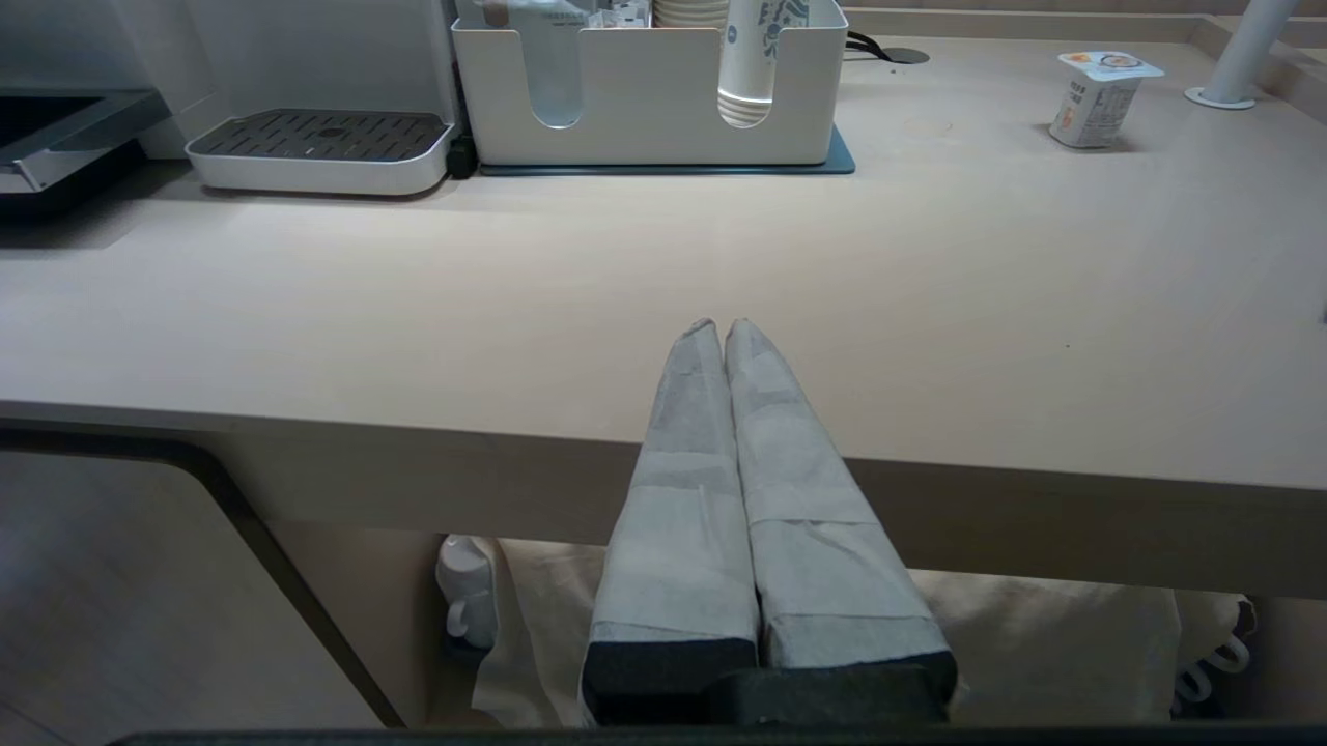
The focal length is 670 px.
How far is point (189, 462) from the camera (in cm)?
37.5
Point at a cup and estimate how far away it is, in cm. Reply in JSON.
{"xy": [1101, 99], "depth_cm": 54.3}
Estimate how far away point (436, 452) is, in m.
0.346
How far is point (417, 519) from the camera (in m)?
0.400
